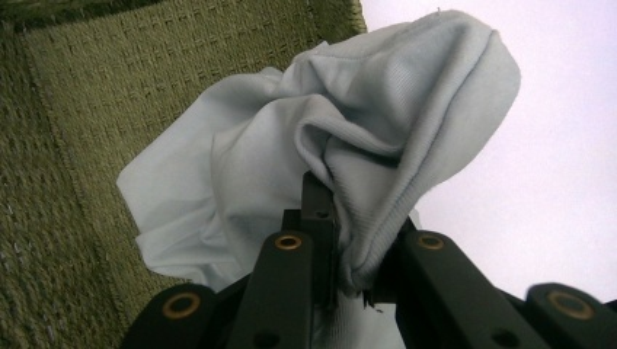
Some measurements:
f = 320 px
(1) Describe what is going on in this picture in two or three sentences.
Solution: A black gripper is pinching a crumpled, pale grey cloth between its jaws. Part of the cloth lies over a green woven textile on the left, and a plain white surface is on the right.
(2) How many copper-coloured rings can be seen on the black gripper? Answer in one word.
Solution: Four
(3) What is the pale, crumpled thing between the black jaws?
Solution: A piece of cloth
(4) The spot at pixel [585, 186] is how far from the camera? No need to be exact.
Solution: about 13 inches
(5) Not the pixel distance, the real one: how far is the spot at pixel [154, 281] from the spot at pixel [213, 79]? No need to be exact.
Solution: about 8 inches
